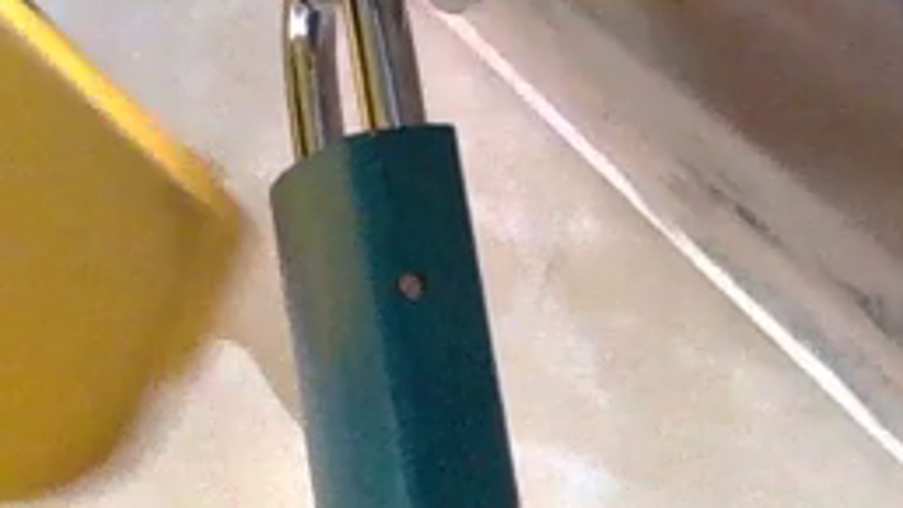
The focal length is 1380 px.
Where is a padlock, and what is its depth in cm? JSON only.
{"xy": [407, 436], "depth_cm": 8.5}
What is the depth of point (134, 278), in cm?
6.5
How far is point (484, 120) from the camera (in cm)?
15.5
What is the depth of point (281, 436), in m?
0.145
